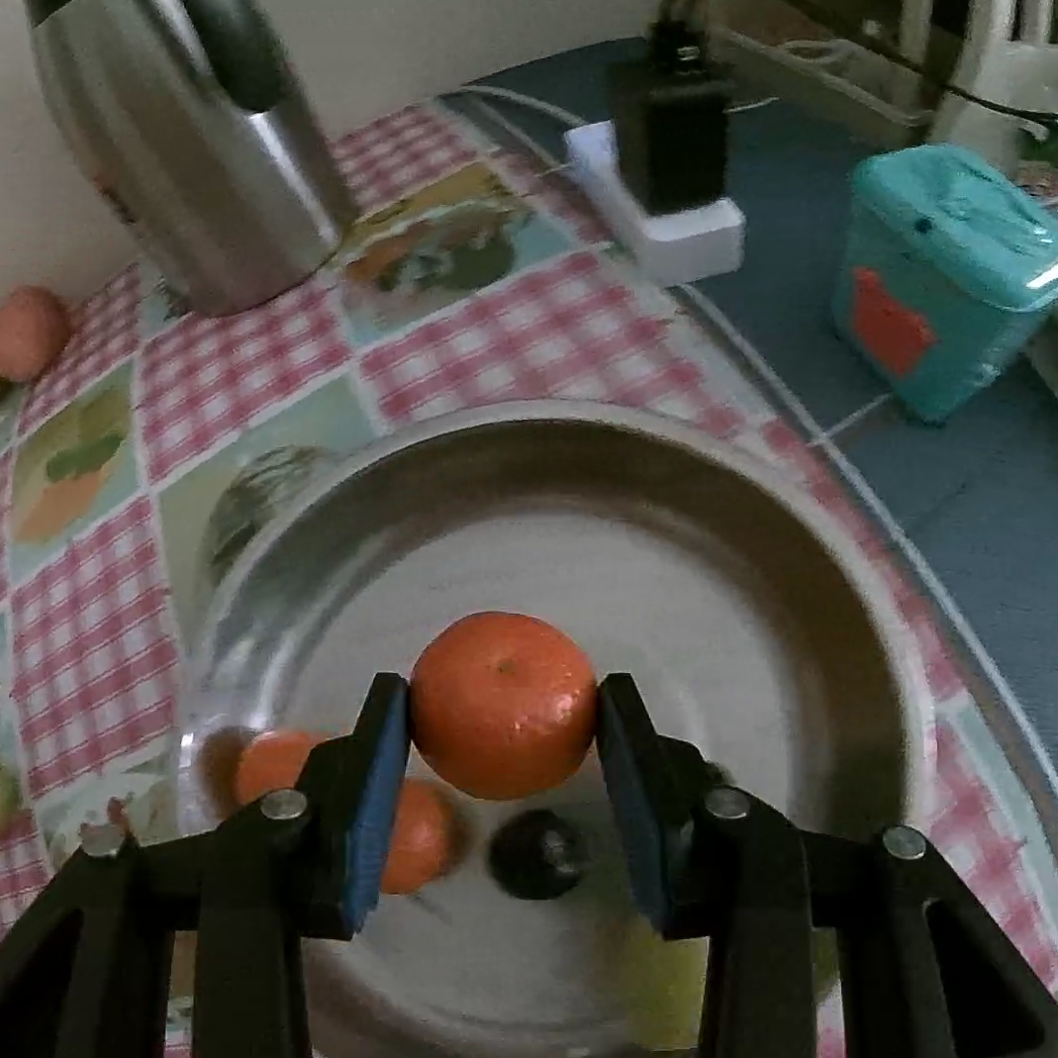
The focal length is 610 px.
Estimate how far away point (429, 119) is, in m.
0.353
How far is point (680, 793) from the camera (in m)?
0.078
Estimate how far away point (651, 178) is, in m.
0.207
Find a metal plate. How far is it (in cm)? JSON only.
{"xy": [469, 1013], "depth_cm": 14.6}
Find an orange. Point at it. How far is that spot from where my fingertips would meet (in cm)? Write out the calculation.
Where the fingertips would meet: pixel (501, 702), depth: about 12.9 cm
Orange: pixel (502, 687), depth: about 10.9 cm
Forward = object depth - fingertip depth = 10.9 - 12.9 = -2.0 cm
Right of the fingertips: about 0.0 cm
Down from the fingertips: about -0.9 cm
Total distance = sqrt(forward^2 + right^2 + down^2) = sqrt((-2.0)^2 + 0.0^2 + (-0.9)^2) = 2.2 cm
